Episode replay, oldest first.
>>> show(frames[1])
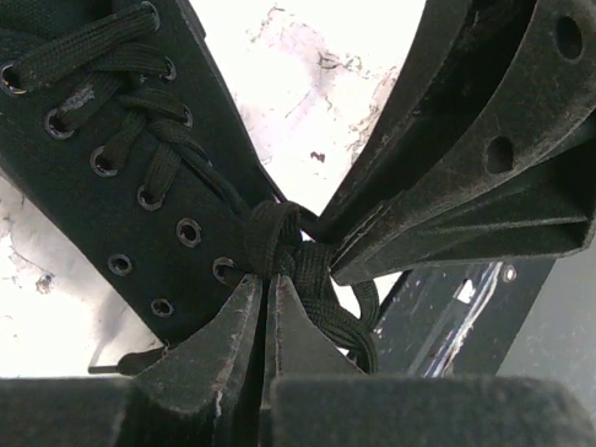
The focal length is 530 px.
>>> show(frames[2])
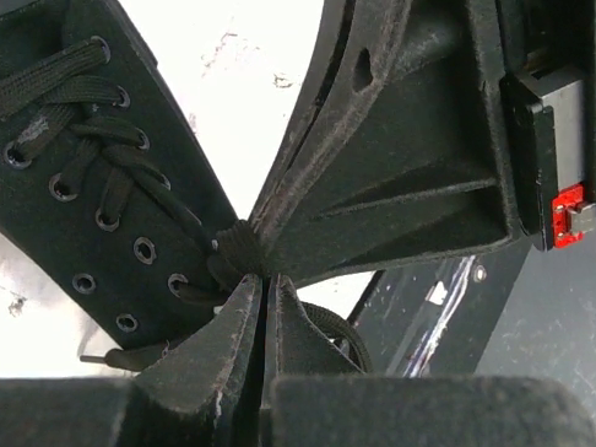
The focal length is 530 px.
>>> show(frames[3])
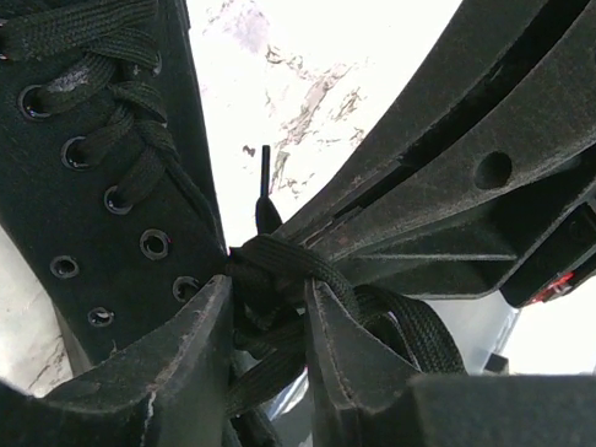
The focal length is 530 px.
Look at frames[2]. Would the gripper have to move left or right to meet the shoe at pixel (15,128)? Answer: Left
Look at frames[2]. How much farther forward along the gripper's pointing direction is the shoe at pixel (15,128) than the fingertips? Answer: About 4.4 cm
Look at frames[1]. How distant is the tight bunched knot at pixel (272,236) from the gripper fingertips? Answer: About 1.5 cm
